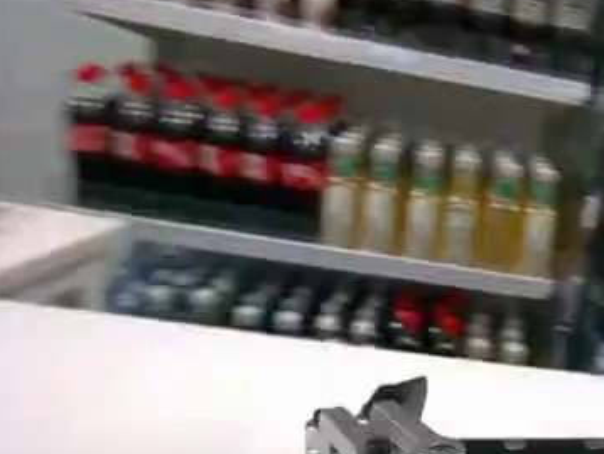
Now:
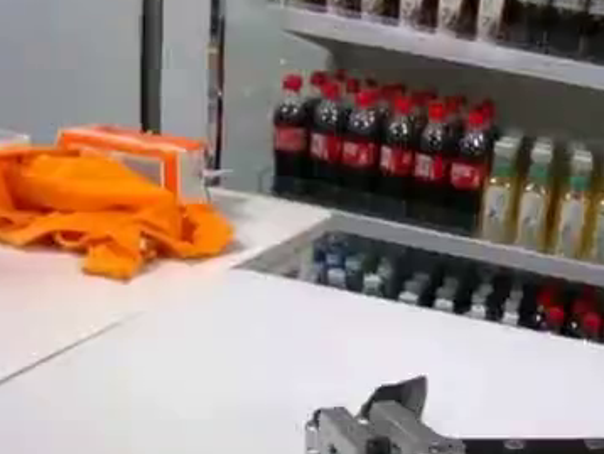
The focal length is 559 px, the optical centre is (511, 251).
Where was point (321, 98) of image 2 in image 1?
[126, 91]
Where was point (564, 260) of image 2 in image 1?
[418, 262]
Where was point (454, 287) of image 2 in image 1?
[305, 298]
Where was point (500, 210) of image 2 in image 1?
[343, 211]
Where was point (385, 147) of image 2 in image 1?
[207, 146]
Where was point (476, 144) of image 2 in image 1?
[314, 141]
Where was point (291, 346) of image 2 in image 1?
out of view
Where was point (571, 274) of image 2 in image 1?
[423, 276]
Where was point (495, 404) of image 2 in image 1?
[254, 439]
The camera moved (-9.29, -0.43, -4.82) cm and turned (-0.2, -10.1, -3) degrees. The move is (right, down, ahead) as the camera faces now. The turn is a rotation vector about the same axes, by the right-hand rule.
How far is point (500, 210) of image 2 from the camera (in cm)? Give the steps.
Same point in image 1: (343, 211)
Lens distortion: small
With the camera's turn undone = (343, 211) rotated by (0.2, 10.1, 3) degrees = (448, 205)
Disparity in x = 448 - 500 = -52 px
Pixels from centre = 448 - 511 = -63 px
Depth = (focal length * move right - pixels from centre * move ahead) / disparity = (559 * (-9.29) - (-63) * (-4.82)) / (-52) = (-5193.11 - 303.66) / (-52) = -5496.77 / (-52) = 105.7 cm
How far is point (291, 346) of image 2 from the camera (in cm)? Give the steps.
Same point in image 1: out of view, so can't triangulate
Depth by eye ≈ 44.8 cm
